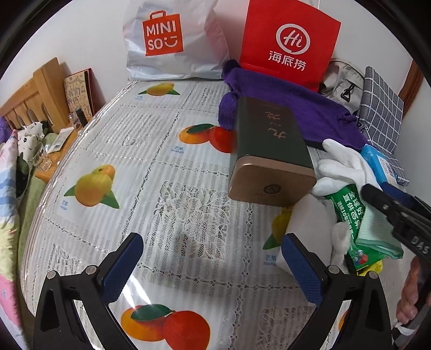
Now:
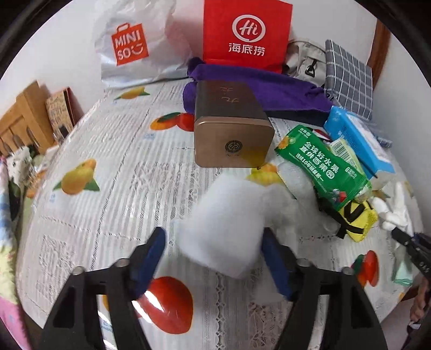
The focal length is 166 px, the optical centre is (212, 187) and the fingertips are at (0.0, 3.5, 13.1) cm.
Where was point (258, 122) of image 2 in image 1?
[305, 172]
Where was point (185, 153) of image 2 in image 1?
[217, 179]
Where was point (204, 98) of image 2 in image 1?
[248, 126]
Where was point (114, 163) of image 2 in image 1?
[137, 176]
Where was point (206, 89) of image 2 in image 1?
[249, 111]
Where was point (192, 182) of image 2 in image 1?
[222, 217]
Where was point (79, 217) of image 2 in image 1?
[95, 235]
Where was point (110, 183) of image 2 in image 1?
[132, 201]
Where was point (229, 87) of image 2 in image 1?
[275, 113]
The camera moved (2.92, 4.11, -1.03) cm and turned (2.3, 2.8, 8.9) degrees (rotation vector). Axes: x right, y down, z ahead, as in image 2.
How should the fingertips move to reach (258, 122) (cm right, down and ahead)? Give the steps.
In image 1: (305, 172)
Lens distortion: noticeable, but triangulation still works here
With the camera's turn undone = (305, 172) rotated by (-2.3, -2.8, -8.9) degrees = (291, 166)
Parallax in y = 166 - 122 = 44 px
Pixels from centre = 166 - 187 = -21 px
Depth = (focal length × move down - pixels from centre × move ahead) / parallax = (166 × 4.11 - (-21) × (-1.03)) / 44 = (682.26 - 21.63) / 44 = 660.63 / 44 = 15.0 cm
Right of the camera ≈ 4.5 cm
Down from the camera ≈ -6.3 cm
From the fingertips = (right, down, depth) - fingertips = (4.5, -6.3, 15.0) - (0.0, 3.5, 13.1) = (4.5, -9.8, 1.9) cm
Would the fingertips close on that exact spot? no
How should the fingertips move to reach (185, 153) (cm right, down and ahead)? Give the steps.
In image 1: (217, 179)
Lens distortion: small
With the camera's turn undone = (217, 179) rotated by (-2.3, -2.8, -8.9) degrees = (208, 186)
Parallax in y = 186 - 153 = 33 px
Pixels from centre = 186 - 187 = -1 px
Depth = (focal length × move down - pixels from centre × move ahead) / parallax = (166 × 4.11 - (-1) × (-1.03)) / 33 = (682.26 - 1.03) / 33 = 681.23 / 33 = 20.6 cm
Right of the camera = (x - centre x) × depth / focal length = (185 - 212) × 20.6 / 166 = -3.4 cm
Down from the camera = (y - centre y) × depth / focal length = (153 - 187) × 20.6 / 166 = -4.2 cm
From the fingertips = (right, down, depth) - fingertips = (-3.4, -4.2, 20.6) - (0.0, 3.5, 13.1) = (-3.4, -7.7, 7.5) cm
Would the fingertips close on that exact spot? no
